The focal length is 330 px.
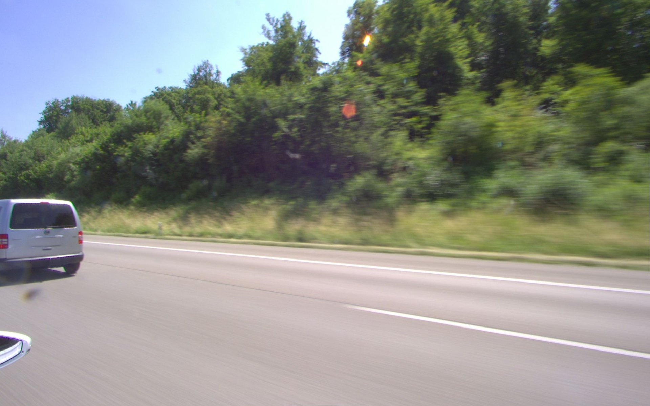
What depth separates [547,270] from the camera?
9.02m

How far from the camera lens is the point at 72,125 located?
72807 mm

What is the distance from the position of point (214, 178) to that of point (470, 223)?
2416cm

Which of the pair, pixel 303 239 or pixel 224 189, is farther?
pixel 224 189

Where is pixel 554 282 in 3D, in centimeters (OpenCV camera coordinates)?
(511, 156, 743)

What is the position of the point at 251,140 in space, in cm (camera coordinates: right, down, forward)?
(-662, -591, 2966)

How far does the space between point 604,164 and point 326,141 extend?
15879mm

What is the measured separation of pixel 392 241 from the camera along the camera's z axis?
599 inches

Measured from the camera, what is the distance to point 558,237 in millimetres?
12573

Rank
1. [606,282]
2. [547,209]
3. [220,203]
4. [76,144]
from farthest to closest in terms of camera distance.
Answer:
[76,144]
[220,203]
[547,209]
[606,282]

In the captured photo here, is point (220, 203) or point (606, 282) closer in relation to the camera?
point (606, 282)

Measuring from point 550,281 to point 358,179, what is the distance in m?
12.8

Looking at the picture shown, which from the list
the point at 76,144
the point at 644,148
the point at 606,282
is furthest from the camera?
the point at 76,144

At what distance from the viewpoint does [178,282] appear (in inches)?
287

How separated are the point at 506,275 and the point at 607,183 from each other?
10491 mm

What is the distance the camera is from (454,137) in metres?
20.2

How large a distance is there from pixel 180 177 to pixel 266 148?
10.6m

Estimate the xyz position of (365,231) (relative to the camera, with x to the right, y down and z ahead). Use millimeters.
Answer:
(1935, 1028, 16233)

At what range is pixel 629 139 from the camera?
1675 centimetres

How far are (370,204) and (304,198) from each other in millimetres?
5683

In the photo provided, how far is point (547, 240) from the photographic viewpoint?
40.5 feet

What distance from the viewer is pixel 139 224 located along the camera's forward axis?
26.7 meters

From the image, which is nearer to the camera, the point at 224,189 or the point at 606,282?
the point at 606,282
